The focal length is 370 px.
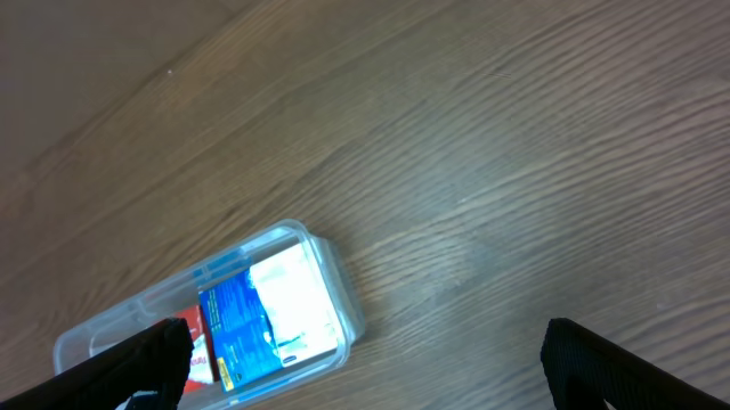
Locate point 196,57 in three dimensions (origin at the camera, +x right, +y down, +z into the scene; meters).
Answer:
(-0.234, -0.208, 0.522)

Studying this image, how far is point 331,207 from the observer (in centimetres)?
42.3

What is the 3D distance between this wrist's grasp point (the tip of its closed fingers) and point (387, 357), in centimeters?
31.1

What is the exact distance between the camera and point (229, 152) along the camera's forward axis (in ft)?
1.575

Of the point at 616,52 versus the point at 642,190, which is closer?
the point at 642,190

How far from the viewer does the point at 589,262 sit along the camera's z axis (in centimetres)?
33.5

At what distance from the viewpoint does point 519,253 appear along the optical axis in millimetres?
355

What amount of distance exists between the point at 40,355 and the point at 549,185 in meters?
0.713

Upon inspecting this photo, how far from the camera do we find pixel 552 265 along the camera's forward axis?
13.56 inches

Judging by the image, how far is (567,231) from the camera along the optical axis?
34.4 cm

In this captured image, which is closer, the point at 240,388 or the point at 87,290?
the point at 240,388

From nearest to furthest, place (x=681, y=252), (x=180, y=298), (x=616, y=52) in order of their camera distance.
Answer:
(x=681, y=252)
(x=616, y=52)
(x=180, y=298)

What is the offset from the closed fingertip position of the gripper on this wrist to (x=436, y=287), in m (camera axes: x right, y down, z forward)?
(0.076, 0.050, 0.280)

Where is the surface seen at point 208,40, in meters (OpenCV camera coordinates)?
(-0.217, -0.231, 0.520)

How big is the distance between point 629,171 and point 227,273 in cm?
41.9

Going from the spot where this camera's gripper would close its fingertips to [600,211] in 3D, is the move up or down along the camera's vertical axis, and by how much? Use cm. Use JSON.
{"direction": "up", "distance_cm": 2.8}

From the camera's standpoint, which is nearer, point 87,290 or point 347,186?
point 347,186

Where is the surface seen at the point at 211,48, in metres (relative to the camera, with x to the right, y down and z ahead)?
(-0.211, -0.218, 0.516)

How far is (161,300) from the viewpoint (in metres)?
0.410

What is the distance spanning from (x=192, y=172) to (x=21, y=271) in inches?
13.68

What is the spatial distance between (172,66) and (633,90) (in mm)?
571

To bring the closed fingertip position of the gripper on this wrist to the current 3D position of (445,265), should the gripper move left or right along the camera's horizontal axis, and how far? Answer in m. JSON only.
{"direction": "right", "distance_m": 0.085}

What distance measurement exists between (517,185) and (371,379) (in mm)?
247

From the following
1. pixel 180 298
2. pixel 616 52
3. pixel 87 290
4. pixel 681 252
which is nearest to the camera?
pixel 681 252

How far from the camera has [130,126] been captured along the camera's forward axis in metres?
0.544

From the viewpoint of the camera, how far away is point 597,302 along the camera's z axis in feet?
1.079

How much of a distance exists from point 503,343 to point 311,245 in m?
0.208
